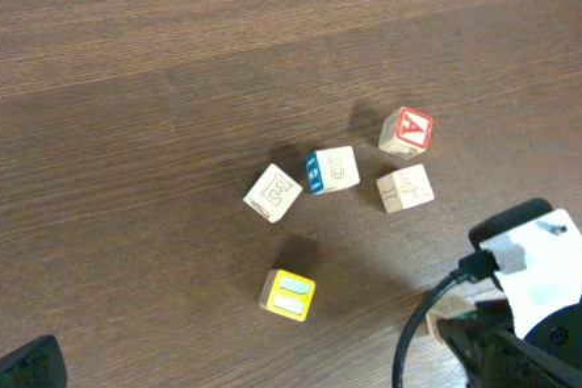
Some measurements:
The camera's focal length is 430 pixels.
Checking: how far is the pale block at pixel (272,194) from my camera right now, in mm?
approx. 316 mm
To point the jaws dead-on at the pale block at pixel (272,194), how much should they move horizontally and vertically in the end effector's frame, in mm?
left 2 mm; down 59 mm
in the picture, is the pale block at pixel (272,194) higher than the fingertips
yes
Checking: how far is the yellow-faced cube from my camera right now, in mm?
approx. 307 mm
